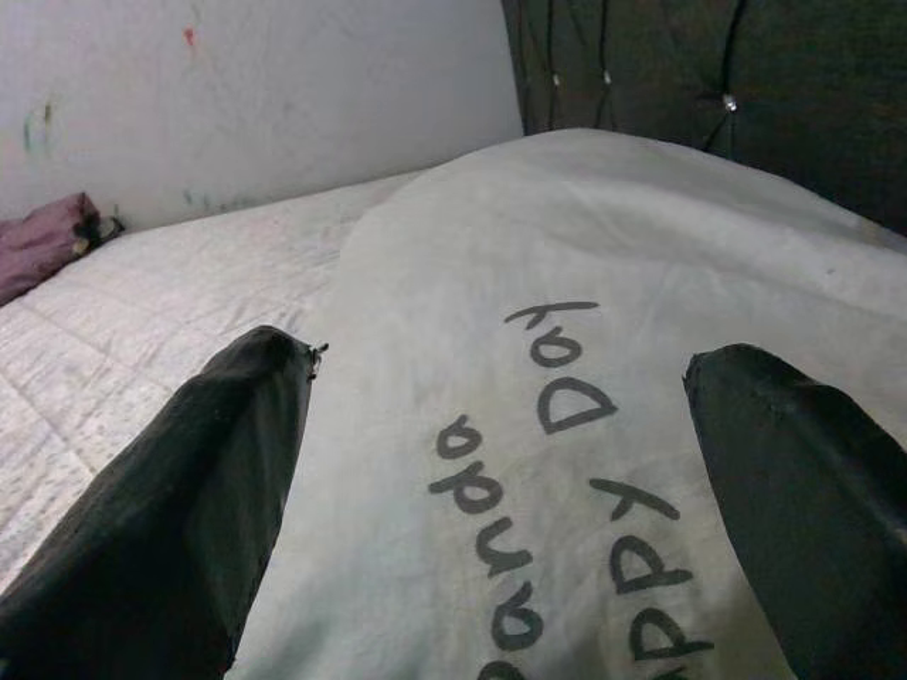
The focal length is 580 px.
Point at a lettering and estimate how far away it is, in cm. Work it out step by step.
Location: (546, 412)
Opposite edges: (537, 412), (602, 391)
Span in the image = sqrt((602 - 537)**2 + (412 - 391)**2) = 68 px
Real span ~ 2.1 cm
Depth = focal length * real span / span in the image = 580 * 2.1 / 68 = 17.9 cm
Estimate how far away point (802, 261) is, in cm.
20.7
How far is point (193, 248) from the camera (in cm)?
113.3
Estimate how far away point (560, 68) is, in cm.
84.3
